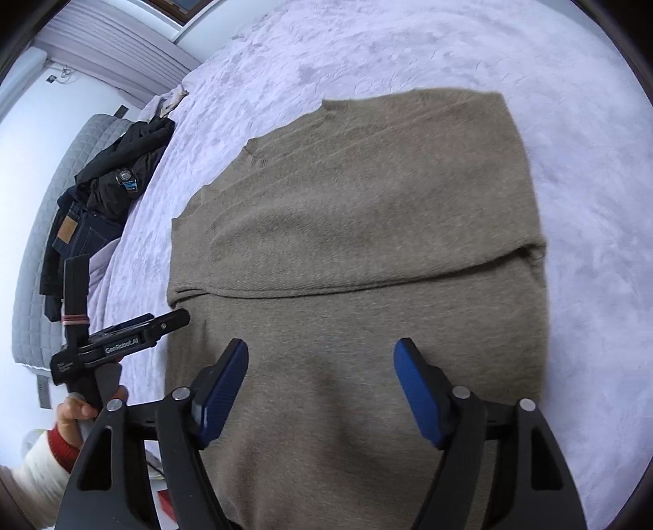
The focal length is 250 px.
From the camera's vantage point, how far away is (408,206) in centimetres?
16.3

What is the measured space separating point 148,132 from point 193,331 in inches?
29.56

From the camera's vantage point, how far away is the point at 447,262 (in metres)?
0.139

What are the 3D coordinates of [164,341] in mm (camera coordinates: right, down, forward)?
(-229, 94, 314)

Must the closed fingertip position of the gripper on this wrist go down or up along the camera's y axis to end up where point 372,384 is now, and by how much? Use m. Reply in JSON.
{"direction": "down", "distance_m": 0.031}

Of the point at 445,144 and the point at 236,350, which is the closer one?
the point at 236,350

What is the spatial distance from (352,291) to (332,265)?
0.083 feet

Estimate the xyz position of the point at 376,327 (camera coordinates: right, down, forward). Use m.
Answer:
(0.037, 0.031, 0.156)

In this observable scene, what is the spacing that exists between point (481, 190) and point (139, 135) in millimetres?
920

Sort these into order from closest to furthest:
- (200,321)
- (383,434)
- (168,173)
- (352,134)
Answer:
(383,434)
(352,134)
(200,321)
(168,173)

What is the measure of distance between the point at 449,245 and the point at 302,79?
32.6cm

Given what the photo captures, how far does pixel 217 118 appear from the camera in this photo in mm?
424

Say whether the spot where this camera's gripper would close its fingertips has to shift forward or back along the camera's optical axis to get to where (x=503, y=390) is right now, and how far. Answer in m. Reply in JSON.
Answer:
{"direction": "back", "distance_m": 0.029}

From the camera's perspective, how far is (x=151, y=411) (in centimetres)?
6.2

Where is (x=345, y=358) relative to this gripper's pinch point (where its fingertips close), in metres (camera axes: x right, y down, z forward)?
(0.017, 0.017, 0.032)

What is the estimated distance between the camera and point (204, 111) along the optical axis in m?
0.495

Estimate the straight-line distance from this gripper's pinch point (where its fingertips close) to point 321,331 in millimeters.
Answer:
46

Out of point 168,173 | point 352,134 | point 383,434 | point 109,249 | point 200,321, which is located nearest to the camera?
point 383,434

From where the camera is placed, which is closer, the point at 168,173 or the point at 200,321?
the point at 200,321

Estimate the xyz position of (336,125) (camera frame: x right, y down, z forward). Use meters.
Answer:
(0.018, -0.156, 0.223)

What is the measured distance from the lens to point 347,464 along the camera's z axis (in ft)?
0.436

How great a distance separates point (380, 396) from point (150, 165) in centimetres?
81.4

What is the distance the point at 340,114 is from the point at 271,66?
32.4 centimetres

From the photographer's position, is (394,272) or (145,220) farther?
(145,220)

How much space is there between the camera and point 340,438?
14.3cm

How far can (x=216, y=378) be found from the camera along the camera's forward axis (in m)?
0.079

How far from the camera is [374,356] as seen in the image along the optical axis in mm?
151
